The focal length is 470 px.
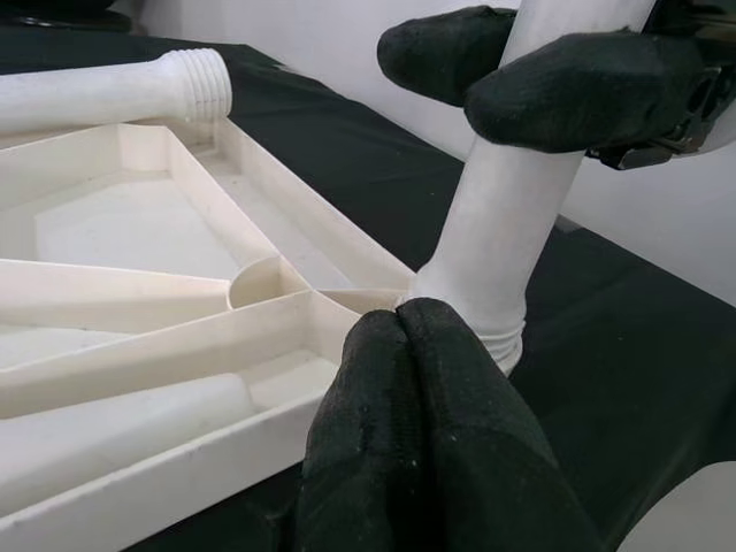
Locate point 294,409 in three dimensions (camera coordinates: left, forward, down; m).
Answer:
(0.029, 0.166, 0.048)

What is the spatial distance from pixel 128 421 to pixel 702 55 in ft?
0.678

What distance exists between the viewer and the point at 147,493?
0.138 metres

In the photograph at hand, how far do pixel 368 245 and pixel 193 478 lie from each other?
0.156 metres

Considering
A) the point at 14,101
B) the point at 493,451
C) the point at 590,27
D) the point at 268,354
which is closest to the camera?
the point at 493,451

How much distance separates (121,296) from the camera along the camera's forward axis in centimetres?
21.1

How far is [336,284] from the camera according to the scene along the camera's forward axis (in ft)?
0.934

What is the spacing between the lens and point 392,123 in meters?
0.595

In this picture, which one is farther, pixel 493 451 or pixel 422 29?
pixel 422 29

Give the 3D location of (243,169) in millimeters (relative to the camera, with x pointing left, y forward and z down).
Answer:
(106, 374, -83)

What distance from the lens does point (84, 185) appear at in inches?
12.16

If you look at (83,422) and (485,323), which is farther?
(485,323)

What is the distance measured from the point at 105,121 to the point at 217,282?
195 mm

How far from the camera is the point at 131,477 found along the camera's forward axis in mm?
132

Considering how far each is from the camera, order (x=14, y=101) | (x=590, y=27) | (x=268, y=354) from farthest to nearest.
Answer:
(x=14, y=101) > (x=268, y=354) > (x=590, y=27)

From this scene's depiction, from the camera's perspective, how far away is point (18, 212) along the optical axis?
0.277 metres

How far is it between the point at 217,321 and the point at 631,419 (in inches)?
8.29

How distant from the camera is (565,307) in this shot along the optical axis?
318mm

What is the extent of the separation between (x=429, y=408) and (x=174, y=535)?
134 millimetres

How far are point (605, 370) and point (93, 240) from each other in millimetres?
303

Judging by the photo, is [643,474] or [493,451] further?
[643,474]

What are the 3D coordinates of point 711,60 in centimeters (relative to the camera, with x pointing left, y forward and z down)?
(-9.9, 13.9, -6.3)

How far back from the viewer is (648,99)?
12.2cm
